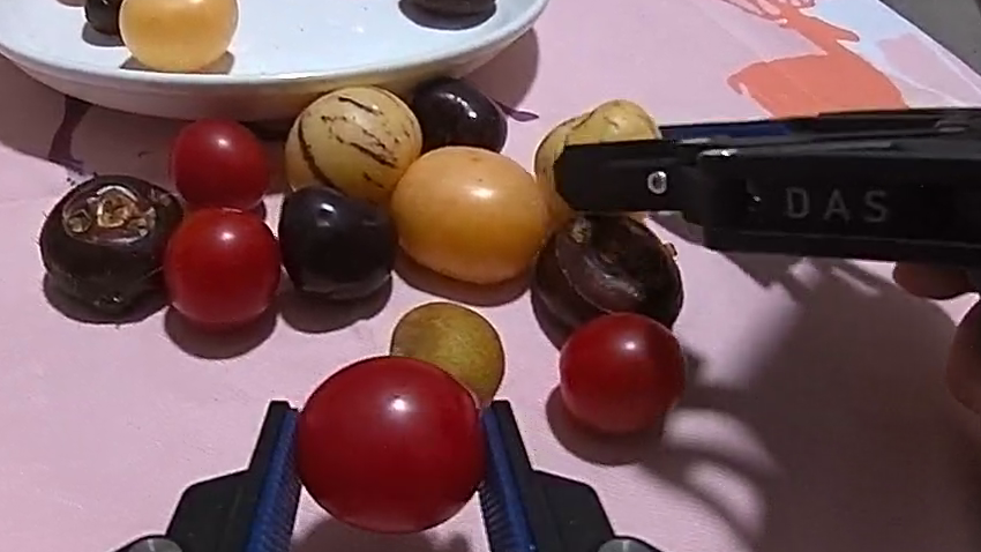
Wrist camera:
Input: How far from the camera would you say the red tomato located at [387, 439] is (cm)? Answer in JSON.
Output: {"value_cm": 10.7}
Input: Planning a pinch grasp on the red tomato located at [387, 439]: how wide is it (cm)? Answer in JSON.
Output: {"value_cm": 3.0}
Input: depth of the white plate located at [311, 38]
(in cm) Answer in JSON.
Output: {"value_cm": 28.1}
